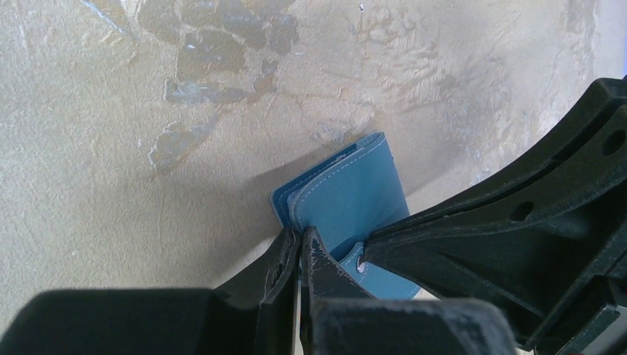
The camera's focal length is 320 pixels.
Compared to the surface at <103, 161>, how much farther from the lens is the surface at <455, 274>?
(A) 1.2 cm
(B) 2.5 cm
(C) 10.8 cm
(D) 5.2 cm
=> (B)
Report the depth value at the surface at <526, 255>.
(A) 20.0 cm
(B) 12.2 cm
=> (B)
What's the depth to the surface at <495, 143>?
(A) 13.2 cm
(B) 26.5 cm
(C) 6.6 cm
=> (B)
